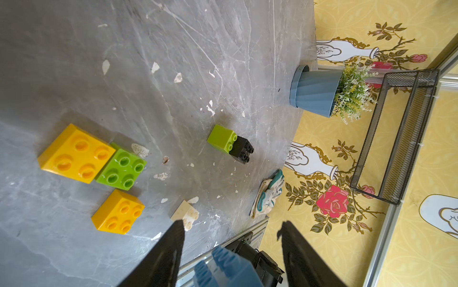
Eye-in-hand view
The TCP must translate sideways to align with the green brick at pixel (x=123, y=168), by 10.0 centimetres to the left.
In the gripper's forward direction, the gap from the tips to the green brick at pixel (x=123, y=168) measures 6.0 centimetres.
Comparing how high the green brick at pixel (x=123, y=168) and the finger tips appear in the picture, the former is higher.
